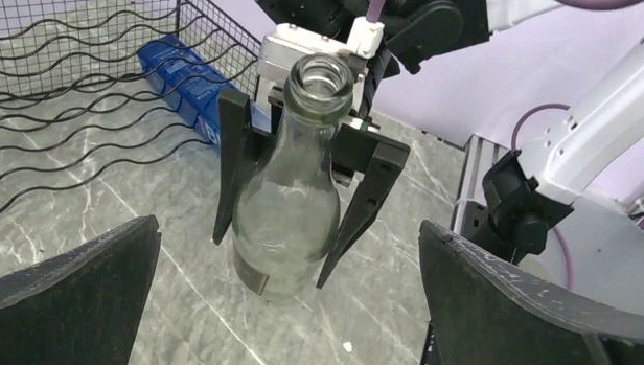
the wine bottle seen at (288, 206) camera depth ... 28.5cm
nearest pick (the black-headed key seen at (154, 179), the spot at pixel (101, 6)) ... not in this picture
